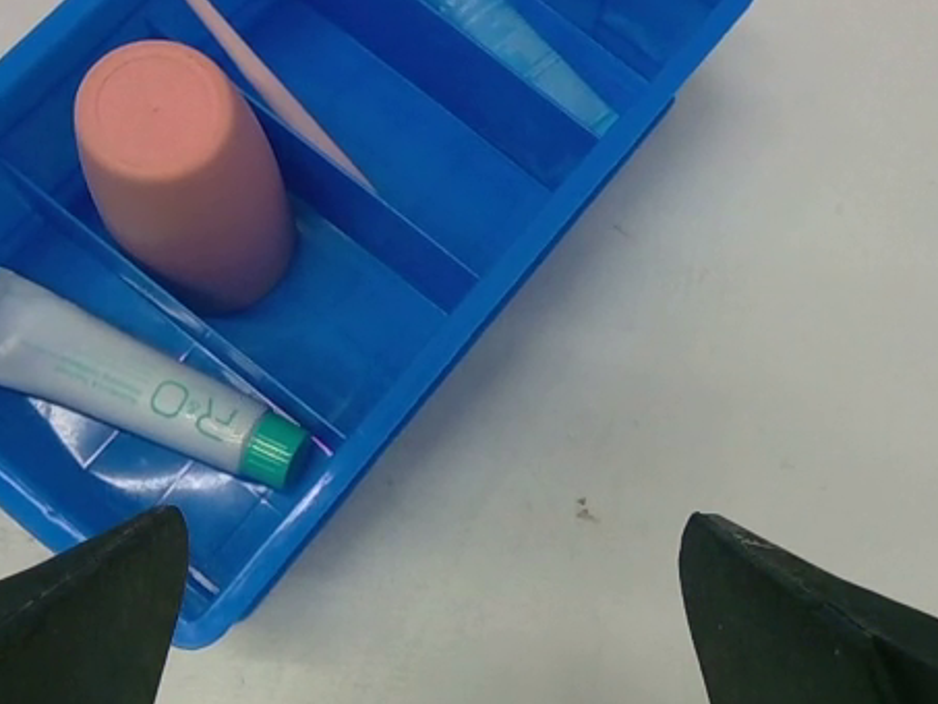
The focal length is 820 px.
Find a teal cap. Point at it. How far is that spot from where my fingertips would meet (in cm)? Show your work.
Where the fingertips would meet: pixel (431, 530), depth ~ 14.9 cm
Teal cap: pixel (274, 456), depth ~ 32.7 cm
Ahead = object depth - fingertip depth = 32.7 - 14.9 = 17.8 cm
Right of the fingertips ~ -6.6 cm
Down from the fingertips ~ -0.7 cm
Straight-line distance = sqrt(ahead**2 + right**2 + down**2) = sqrt(17.8**2 + (-6.6)**2 + (-0.7)**2) = 19.0 cm
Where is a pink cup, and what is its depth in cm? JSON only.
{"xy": [183, 172], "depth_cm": 27.0}
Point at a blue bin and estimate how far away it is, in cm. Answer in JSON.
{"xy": [481, 170], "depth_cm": 39.2}
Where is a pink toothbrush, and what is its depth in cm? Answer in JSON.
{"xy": [270, 88], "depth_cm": 33.2}
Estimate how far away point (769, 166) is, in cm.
41.3
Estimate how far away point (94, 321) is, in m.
0.346
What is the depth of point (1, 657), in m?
0.086
